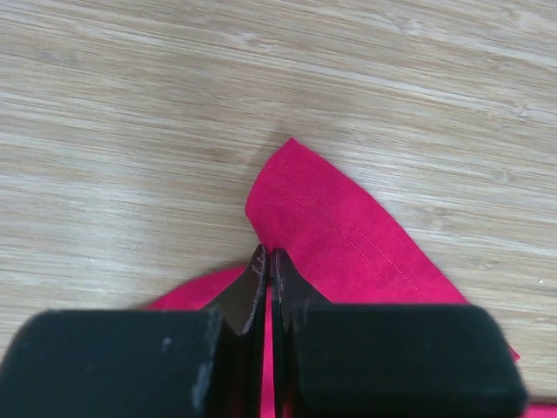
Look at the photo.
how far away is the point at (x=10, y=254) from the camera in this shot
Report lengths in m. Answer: Seen from the camera, the point at (x=10, y=254) lies at a depth of 0.146m.
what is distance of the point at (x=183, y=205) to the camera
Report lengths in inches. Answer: The point at (x=183, y=205) lies at roughly 5.8in from the camera.
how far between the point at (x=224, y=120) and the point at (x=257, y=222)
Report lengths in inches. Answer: The distance of the point at (x=224, y=120) from the point at (x=257, y=222) is about 1.8in.
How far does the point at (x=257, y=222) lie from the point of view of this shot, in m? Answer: The distance from the camera to the point at (x=257, y=222) is 0.151m.
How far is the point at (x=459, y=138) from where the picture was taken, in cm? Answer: Measured from the camera, the point at (x=459, y=138) is 14.9cm away.
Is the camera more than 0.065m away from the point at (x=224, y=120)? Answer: Yes
